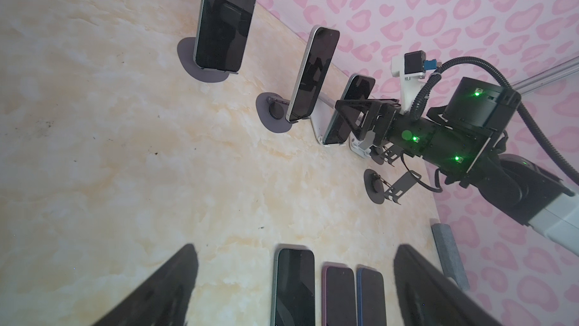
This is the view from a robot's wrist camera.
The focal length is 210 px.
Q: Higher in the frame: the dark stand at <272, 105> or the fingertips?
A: The dark stand at <272, 105>.
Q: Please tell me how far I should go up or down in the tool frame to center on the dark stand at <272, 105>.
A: 55 millimeters down.
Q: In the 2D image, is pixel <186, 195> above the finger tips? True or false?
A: True.
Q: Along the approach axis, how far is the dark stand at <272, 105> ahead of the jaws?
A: 334 millimeters forward.
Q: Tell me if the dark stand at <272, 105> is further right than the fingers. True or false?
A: false
